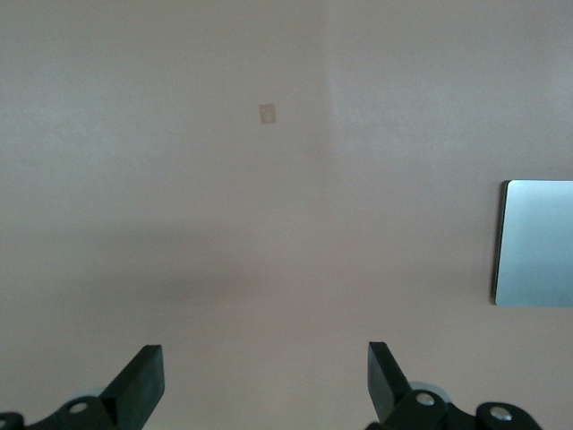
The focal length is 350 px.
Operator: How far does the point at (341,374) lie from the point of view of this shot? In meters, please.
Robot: 0.603
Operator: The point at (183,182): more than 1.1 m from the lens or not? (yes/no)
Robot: no
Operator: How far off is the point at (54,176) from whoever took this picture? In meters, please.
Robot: 0.556
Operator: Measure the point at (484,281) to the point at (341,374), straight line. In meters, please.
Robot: 0.290
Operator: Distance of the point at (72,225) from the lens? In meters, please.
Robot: 0.568
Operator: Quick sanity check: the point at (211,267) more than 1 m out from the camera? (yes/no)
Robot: no
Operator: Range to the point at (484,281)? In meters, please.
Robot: 0.577
